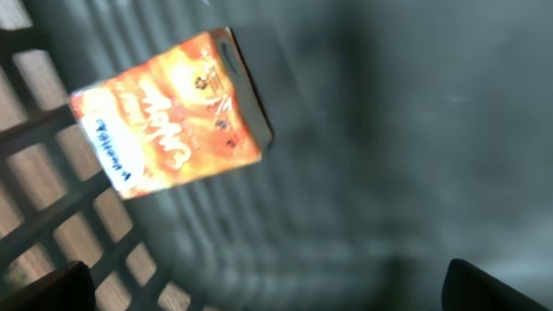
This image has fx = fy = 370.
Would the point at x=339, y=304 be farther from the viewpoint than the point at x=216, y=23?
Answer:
yes
